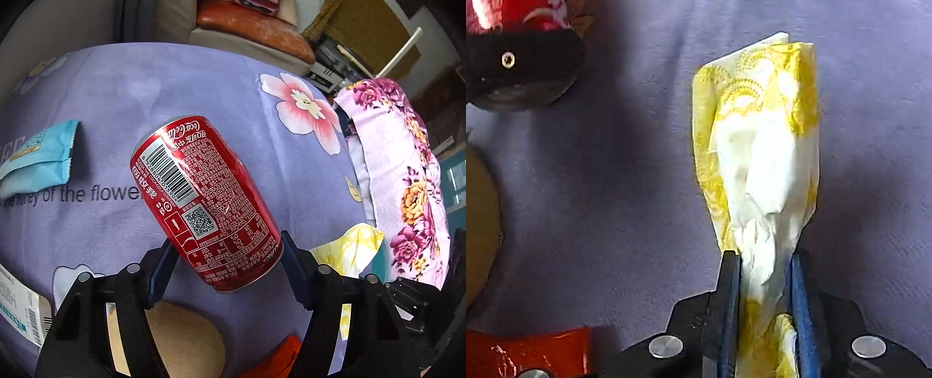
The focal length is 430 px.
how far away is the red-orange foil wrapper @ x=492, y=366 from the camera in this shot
Maybe 15.7 centimetres.
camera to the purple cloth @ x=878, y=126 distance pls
14.5 centimetres from the camera.
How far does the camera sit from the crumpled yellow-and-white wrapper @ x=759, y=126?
About 11.3 centimetres from the camera.
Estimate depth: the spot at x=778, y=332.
It's about 10.6 centimetres away.
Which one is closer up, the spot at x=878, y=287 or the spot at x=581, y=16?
The spot at x=878, y=287 is nearer.
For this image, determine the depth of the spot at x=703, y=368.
Somewhere near 7.6 centimetres.
